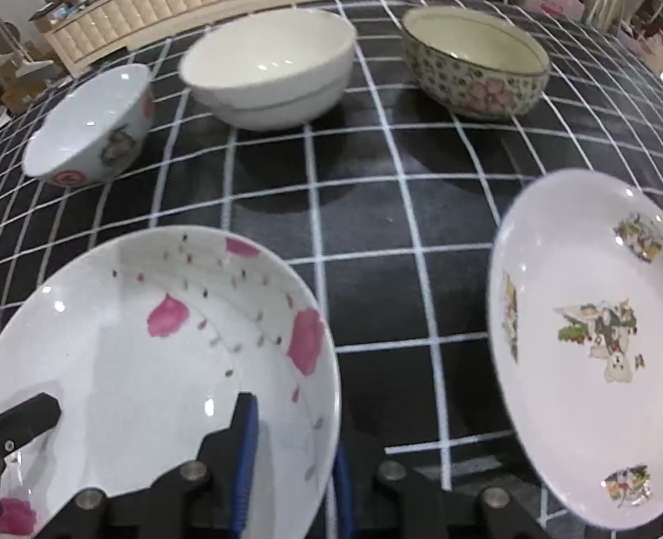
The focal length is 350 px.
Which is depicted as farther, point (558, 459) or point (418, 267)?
point (418, 267)

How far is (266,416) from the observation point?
0.12 metres

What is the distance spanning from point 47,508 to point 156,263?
5.48 inches

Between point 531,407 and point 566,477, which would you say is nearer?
point 566,477

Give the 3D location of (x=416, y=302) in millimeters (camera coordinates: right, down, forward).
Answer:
(41, 15, 164)

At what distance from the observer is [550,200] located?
152 mm

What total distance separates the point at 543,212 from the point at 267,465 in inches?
6.66

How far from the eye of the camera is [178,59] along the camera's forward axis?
30.2cm

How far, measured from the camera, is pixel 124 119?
178 millimetres

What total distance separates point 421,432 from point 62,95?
0.55 meters

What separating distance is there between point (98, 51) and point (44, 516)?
71.43 inches

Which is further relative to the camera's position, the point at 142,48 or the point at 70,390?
the point at 142,48

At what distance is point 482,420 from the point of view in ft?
0.45

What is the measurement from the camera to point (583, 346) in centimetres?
14.1

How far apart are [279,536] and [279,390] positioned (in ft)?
0.19

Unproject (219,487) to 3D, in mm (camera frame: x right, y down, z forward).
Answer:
(-25, 50, 65)

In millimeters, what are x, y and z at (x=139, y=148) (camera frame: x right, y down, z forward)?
(-135, -93, 216)

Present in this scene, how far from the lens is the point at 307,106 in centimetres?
18.9

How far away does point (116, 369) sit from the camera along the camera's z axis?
143mm

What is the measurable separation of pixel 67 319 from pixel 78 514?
5.53 inches

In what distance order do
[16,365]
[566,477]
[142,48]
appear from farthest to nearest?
[142,48] → [16,365] → [566,477]

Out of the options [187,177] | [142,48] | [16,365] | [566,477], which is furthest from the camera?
[142,48]

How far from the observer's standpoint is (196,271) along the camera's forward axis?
0.518ft
